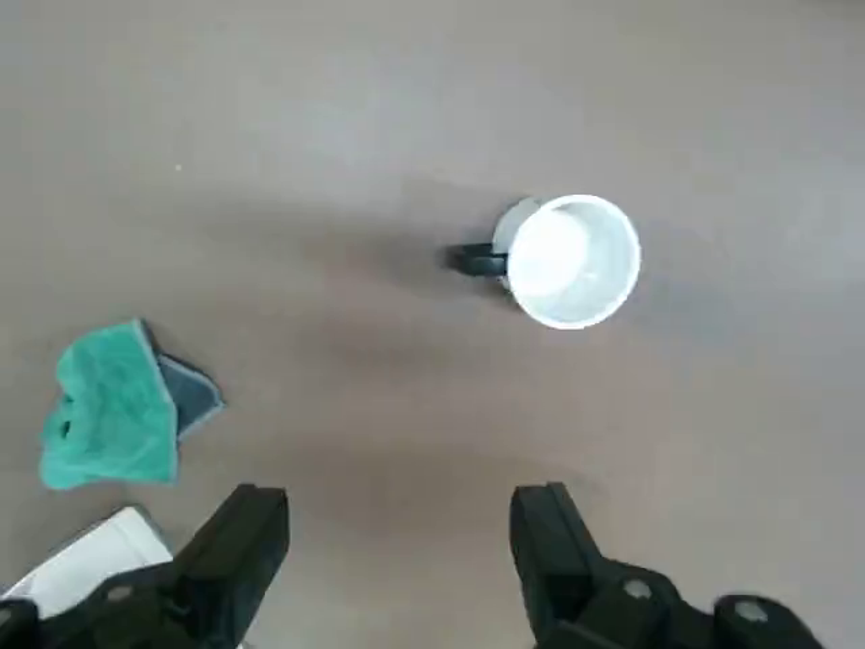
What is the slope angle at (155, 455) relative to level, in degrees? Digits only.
31
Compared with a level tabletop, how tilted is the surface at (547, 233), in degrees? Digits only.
4
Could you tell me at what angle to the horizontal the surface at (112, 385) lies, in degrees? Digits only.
16
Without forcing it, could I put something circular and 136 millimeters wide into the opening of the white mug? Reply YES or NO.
NO
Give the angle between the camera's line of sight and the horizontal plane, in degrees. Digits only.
74
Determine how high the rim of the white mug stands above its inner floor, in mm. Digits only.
70
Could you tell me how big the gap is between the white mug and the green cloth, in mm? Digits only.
247
